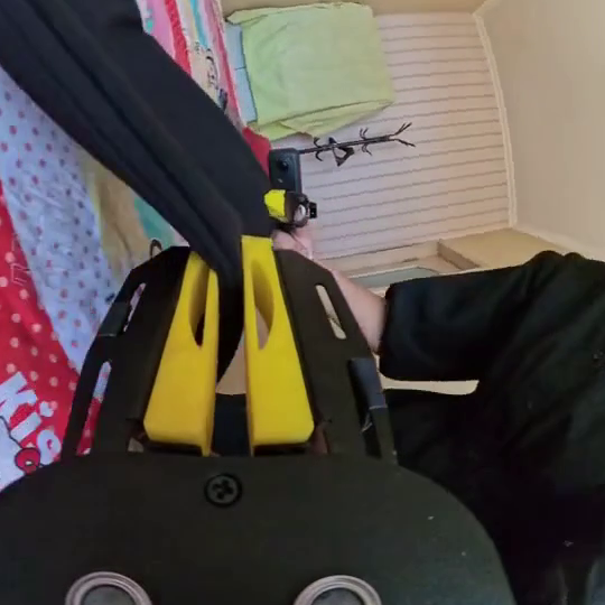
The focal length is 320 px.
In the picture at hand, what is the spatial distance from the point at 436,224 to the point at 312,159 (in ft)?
4.203

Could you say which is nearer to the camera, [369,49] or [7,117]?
[7,117]

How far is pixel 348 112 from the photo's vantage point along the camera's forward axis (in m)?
1.959

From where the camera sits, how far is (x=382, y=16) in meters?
1.810

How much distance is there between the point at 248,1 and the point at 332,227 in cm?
179.9

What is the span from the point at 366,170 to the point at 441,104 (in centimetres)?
89.6

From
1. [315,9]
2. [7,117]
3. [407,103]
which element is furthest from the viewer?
[407,103]

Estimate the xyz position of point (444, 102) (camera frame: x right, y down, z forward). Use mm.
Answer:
(1264, -1560, 2197)

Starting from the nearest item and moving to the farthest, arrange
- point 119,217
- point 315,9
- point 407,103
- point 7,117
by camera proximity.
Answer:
point 7,117 < point 119,217 < point 315,9 < point 407,103

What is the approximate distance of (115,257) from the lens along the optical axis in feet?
0.904

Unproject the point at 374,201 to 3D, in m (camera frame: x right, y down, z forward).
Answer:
(0.613, -0.799, 2.508)

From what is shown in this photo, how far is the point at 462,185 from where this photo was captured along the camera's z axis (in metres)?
2.574

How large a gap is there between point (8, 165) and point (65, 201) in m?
0.062

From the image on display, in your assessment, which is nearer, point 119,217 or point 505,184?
point 119,217

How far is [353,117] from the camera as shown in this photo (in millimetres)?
2004

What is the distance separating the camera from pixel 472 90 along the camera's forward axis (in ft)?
7.112

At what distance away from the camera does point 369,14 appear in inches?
62.58

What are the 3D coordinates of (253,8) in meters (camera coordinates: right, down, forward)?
(-0.219, -1.862, 1.449)

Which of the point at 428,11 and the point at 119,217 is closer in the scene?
the point at 119,217

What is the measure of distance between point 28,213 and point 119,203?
12.9cm

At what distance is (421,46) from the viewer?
1.954 m

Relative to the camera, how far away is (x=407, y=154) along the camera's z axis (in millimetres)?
2354

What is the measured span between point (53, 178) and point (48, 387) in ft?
0.539
